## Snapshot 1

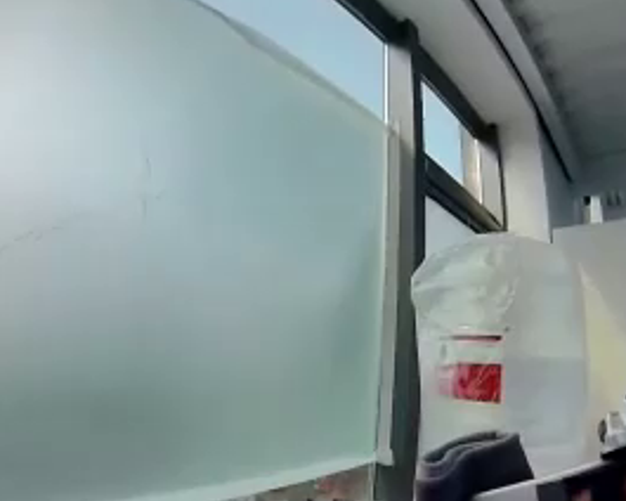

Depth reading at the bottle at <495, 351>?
Approximately 473 millimeters
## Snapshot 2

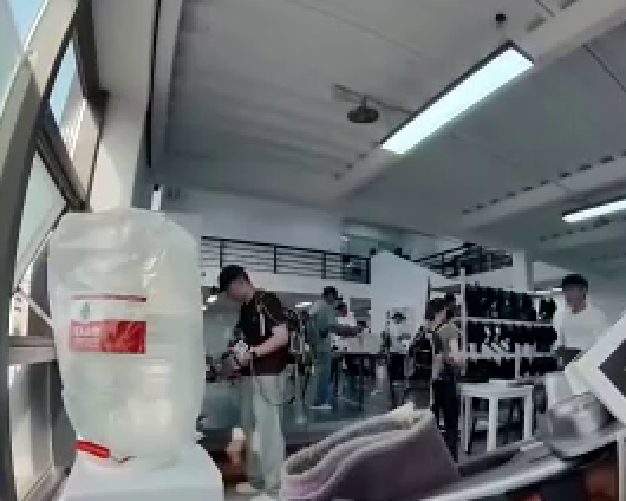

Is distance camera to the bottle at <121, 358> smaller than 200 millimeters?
No
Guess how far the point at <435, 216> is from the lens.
Approximately 4485 millimeters
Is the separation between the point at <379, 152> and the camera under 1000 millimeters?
No
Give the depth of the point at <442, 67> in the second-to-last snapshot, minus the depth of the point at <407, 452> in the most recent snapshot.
1623 millimeters
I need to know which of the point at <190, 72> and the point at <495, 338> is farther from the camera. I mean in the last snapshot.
The point at <495, 338>
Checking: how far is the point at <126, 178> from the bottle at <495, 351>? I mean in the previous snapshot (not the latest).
Approximately 752 millimeters
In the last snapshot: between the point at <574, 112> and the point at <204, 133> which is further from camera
The point at <204, 133>
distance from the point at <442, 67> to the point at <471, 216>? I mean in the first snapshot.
Approximately 802 millimeters
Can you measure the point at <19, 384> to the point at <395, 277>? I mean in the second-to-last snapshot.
Approximately 1080 millimeters
